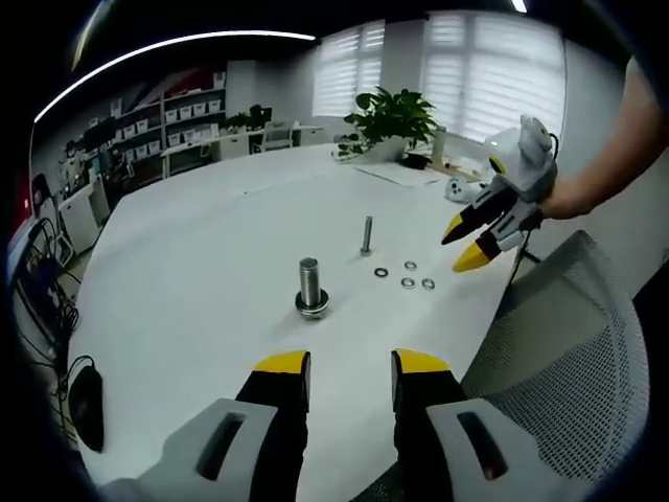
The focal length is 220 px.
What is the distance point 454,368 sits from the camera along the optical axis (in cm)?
18.6

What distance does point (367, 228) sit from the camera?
0.310 meters

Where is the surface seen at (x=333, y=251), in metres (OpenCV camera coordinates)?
(-0.020, -0.005, 0.339)

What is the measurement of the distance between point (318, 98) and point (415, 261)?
439.0cm

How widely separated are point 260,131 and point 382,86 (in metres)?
1.833

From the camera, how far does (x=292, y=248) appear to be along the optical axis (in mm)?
337

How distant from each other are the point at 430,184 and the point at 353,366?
2.216 ft

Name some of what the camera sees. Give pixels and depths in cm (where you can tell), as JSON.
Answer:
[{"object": "thick threaded stud", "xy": [310, 286], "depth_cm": 21.0}, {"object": "black mouse", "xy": [86, 403]}, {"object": "potted plant", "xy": [392, 117], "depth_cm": 80.9}, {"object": "thinner stud", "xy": [367, 234], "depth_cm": 31.7}, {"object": "white round table", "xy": [209, 251], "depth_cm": 31.5}]

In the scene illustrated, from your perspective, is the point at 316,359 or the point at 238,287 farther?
the point at 238,287

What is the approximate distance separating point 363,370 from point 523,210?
23.7cm

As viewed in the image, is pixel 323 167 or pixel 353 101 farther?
pixel 353 101

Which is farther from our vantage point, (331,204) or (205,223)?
(331,204)

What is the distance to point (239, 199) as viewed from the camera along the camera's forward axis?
49.2 cm

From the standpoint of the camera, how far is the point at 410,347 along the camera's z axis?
209mm

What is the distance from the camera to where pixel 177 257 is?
0.963ft

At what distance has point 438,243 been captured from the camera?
0.383m

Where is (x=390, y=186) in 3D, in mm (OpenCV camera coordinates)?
(128, -200, 622)

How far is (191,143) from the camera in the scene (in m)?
2.075
